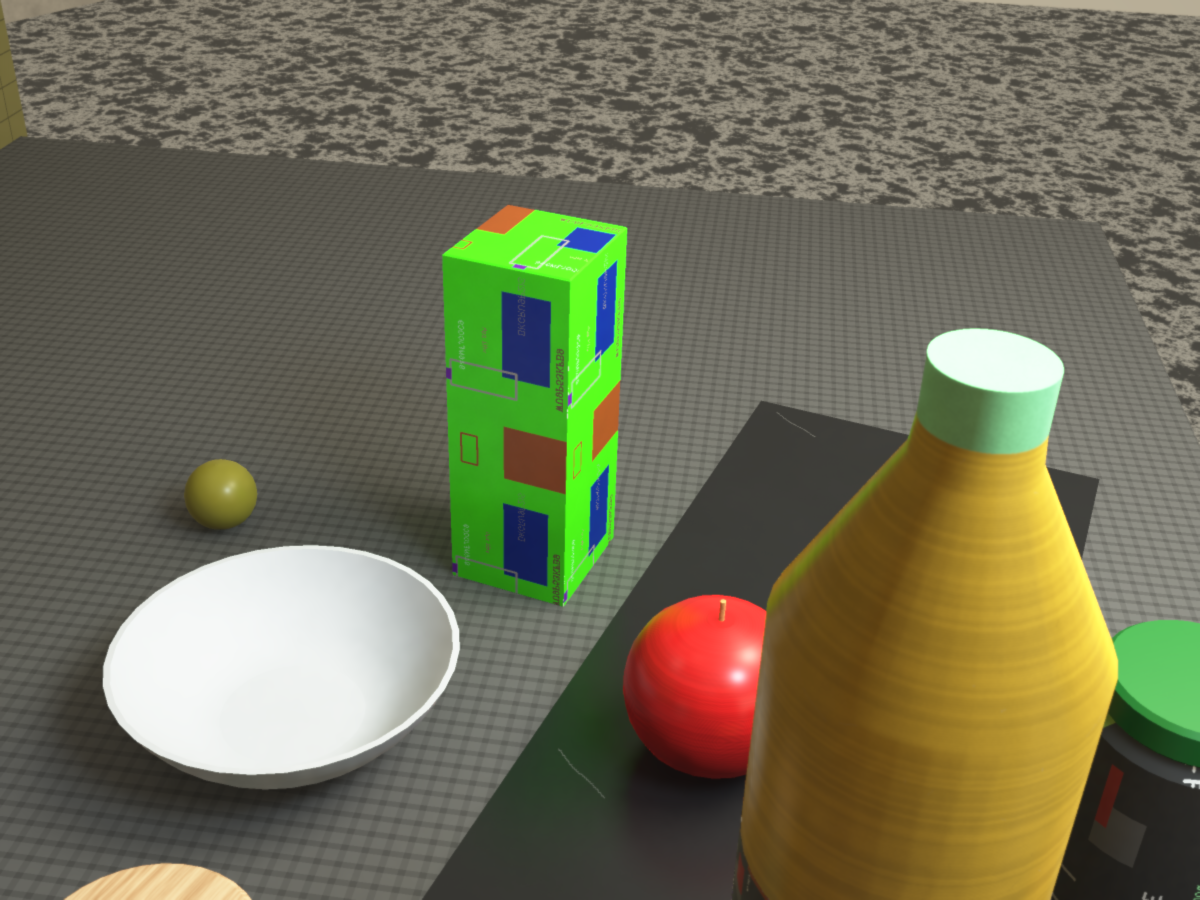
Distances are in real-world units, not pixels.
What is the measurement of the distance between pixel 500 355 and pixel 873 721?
0.38m

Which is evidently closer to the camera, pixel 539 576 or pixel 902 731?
pixel 902 731

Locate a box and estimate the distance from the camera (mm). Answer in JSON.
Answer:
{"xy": [533, 398], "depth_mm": 664}

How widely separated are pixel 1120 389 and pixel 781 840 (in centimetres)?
68.7

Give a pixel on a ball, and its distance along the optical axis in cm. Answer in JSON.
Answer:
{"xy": [220, 494], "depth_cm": 75.0}

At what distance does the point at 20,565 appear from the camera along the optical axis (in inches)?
29.14

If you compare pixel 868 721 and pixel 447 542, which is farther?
pixel 447 542

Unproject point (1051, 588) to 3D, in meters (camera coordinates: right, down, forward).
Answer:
(0.104, 0.032, 0.313)

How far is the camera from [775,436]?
34.57 inches

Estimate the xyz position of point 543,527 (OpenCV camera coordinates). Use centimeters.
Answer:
(-2.9, 4.0, 70.1)

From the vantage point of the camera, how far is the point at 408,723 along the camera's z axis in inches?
22.96

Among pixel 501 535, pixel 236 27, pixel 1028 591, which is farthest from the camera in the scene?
pixel 236 27

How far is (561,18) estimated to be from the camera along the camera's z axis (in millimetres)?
4316

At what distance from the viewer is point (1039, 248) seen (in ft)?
3.79

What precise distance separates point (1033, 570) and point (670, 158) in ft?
9.94

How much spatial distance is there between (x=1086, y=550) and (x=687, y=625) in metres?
0.31

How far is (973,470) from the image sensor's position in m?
0.30

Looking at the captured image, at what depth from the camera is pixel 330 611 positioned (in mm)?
687

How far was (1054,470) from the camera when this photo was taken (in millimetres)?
853
